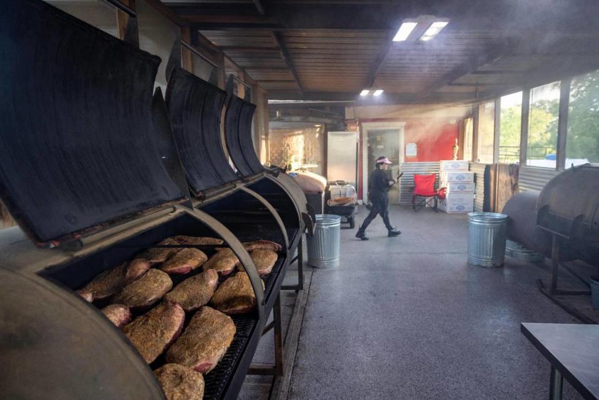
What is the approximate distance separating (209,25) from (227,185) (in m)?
2.22

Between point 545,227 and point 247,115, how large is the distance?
401 cm

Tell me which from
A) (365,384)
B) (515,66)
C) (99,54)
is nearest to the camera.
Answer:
(99,54)

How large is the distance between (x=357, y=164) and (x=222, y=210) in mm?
9569

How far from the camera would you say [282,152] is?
39.4ft

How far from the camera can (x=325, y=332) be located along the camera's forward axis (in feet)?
12.8

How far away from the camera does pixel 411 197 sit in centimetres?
1216

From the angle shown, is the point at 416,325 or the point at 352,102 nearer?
the point at 416,325

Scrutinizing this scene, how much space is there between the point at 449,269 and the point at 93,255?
5.19m

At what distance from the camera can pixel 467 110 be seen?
11789 mm

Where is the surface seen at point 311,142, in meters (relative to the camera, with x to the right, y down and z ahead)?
(0.38, -1.88, 12.23)

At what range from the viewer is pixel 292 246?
2791 millimetres

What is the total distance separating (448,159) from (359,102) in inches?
170

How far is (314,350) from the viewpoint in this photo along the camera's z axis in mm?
3551

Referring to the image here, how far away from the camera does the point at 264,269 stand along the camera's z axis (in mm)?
2188

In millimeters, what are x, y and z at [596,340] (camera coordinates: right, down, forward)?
(1497, 710, 1876)

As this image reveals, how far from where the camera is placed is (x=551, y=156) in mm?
8055

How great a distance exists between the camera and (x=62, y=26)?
1209mm

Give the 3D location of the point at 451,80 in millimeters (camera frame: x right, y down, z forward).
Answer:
(2756, -2167, 6742)

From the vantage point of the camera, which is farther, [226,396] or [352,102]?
[352,102]

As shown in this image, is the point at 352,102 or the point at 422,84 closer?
the point at 422,84

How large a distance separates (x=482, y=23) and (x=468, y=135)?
8843 millimetres

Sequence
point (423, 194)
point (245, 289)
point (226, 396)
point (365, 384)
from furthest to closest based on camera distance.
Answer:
point (423, 194) > point (365, 384) > point (245, 289) > point (226, 396)
